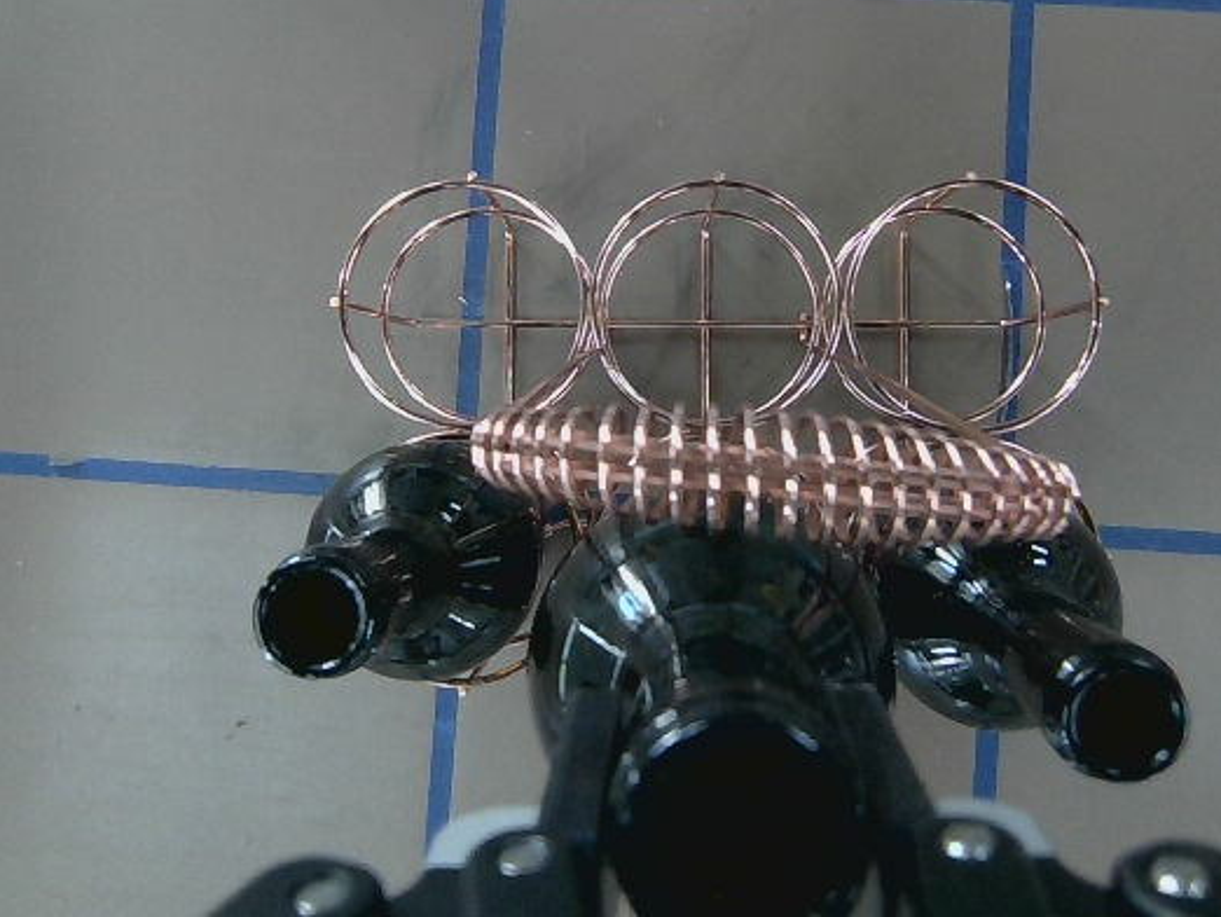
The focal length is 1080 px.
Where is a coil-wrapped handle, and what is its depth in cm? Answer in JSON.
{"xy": [775, 469], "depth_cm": 15.6}
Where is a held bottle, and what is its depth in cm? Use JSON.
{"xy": [740, 733], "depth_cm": 11.9}
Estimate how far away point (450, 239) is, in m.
0.490
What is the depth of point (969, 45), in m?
0.483
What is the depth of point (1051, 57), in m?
0.482
